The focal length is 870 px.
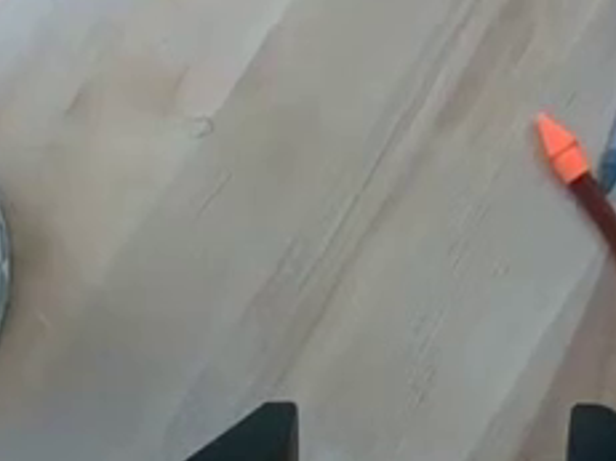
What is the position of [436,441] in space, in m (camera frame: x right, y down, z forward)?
(0.042, 0.069, 0.277)

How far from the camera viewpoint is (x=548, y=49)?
0.976 feet

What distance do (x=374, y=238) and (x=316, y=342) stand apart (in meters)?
0.040

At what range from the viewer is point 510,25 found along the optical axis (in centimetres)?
30.0

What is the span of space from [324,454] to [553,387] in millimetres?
79

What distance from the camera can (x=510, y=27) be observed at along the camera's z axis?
0.300 metres

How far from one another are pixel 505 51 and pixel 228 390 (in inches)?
5.85

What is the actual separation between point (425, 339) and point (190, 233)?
8.6cm

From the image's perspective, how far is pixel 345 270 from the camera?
28.9cm

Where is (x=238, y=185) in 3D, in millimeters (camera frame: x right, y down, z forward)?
(-23, -15, 297)

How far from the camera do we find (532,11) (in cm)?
30.0

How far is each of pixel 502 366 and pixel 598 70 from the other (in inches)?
4.21

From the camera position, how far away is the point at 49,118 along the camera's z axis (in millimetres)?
306

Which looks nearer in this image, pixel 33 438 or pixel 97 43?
pixel 33 438

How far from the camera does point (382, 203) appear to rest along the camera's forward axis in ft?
0.959

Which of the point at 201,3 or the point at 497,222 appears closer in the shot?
the point at 497,222

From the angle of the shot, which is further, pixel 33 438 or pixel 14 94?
pixel 14 94

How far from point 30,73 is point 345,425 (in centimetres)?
16.2

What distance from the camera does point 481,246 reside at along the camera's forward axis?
28.7 cm

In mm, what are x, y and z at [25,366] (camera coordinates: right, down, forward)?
(-93, 46, 291)

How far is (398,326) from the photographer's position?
285 millimetres
